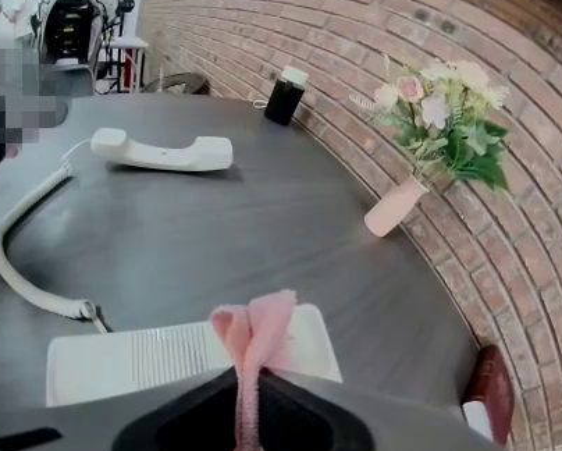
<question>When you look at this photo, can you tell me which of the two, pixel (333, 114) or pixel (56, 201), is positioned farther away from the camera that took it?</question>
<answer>pixel (333, 114)</answer>
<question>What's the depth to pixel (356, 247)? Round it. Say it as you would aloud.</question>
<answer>thirty-six centimetres</answer>
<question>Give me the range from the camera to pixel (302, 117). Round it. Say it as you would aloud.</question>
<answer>sixty-nine centimetres</answer>
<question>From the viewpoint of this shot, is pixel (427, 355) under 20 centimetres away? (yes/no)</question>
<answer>no</answer>
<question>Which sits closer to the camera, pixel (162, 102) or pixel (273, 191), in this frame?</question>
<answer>pixel (273, 191)</answer>
